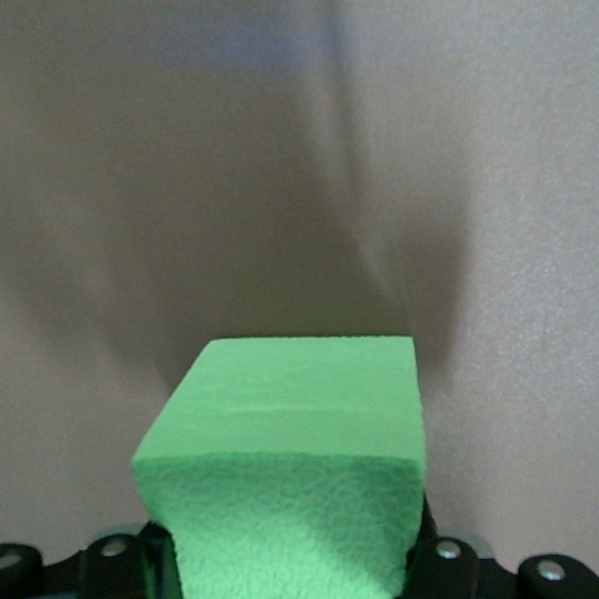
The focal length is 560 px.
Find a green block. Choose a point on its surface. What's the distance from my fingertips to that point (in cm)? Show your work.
Where the fingertips would meet: at (303, 518), depth ≈ 16.4 cm
Green block: at (278, 465), depth ≈ 10.8 cm
Forward = object depth - fingertip depth = 10.8 - 16.4 = -5.6 cm
Right of the fingertips ≈ -0.1 cm
Down from the fingertips ≈ -3.1 cm
Distance = sqrt(forward^2 + right^2 + down^2) = sqrt((-5.6)^2 + (-0.1)^2 + (-3.1)^2) = 6.4 cm
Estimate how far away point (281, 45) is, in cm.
13.7
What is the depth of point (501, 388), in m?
0.165
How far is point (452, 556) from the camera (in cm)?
11.4
